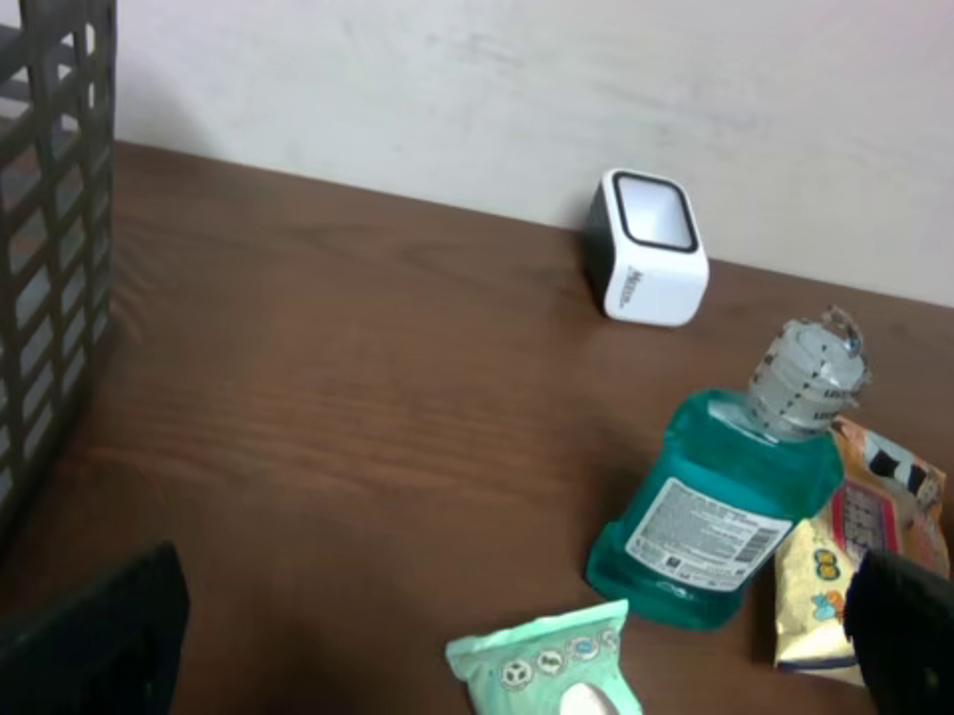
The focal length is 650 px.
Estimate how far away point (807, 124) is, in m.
0.606
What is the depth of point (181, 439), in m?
0.334
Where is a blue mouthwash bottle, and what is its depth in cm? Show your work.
Position in the image: (748, 473)
Edges: (674, 413), (801, 518)
Apparent size = sqrt((801 - 674)^2 + (518 - 413)^2) = 165 px
Real size ≈ 7.0 cm
Distance = focal length * real size / apparent size = 650 * 7.0 / 165 = 27.6 cm
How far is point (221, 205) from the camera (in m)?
0.504
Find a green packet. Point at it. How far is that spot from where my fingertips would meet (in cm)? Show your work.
Where the fingertips would meet: pixel (527, 586), depth ≈ 9.5 cm
Green packet: pixel (539, 668), depth ≈ 26.2 cm
Forward = object depth - fingertip depth = 26.2 - 9.5 = 16.7 cm
Right of the fingertips ≈ 0.3 cm
Down from the fingertips ≈ 9.3 cm
Total distance = sqrt(forward^2 + right^2 + down^2) = sqrt(16.7^2 + 0.3^2 + 9.3^2) = 19.1 cm
